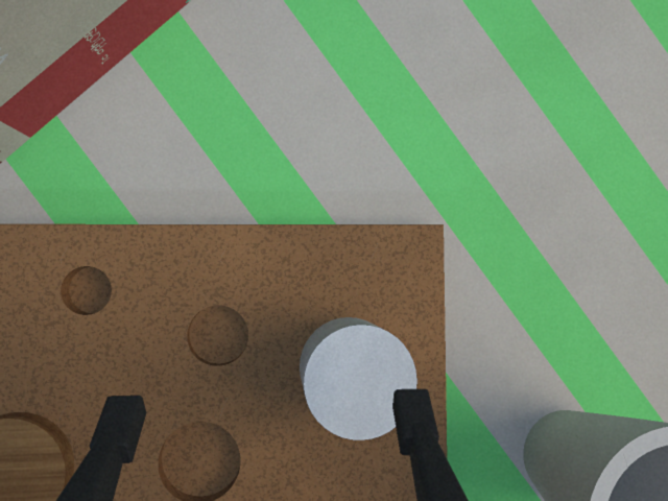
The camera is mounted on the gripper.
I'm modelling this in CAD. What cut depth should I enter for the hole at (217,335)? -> 0.005 m
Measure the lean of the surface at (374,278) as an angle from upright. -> 90°
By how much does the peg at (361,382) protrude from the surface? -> 0.030 m
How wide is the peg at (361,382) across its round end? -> 0.035 m
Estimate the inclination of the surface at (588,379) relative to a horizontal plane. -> 0°
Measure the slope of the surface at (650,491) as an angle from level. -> 80°
